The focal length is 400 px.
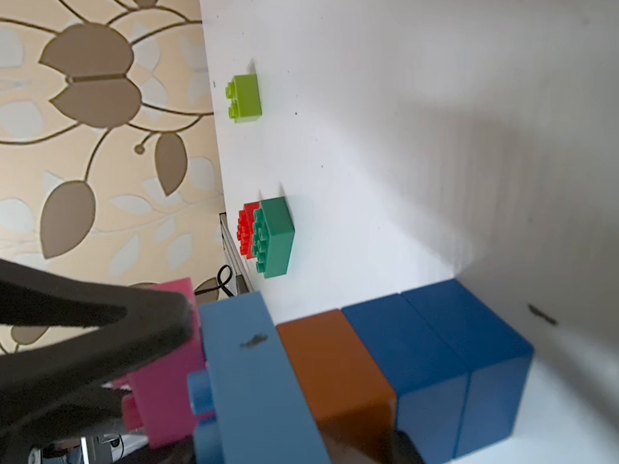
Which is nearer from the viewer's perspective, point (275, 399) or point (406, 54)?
point (275, 399)

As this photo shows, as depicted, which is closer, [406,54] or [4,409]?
[4,409]

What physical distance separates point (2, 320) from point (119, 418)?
1.87 inches

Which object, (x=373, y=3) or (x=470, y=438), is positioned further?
(x=373, y=3)

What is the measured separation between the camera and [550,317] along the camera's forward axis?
0.091 m

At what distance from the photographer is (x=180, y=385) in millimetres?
115

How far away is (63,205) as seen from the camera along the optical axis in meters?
0.760

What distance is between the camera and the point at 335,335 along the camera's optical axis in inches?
3.89

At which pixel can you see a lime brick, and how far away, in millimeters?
[245,98], 319 millimeters

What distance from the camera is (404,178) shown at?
133 millimetres

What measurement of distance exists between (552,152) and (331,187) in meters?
0.122

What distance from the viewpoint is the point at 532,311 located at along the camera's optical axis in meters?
0.095

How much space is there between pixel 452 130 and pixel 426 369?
57 mm

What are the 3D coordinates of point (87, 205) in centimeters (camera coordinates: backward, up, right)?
(-77.5, 5.0, -44.0)

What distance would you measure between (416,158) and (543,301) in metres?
0.051

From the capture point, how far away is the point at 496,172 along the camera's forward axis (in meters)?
0.097

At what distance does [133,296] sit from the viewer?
0.118m

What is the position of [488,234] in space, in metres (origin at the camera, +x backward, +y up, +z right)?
(-0.103, 0.000, 0.044)
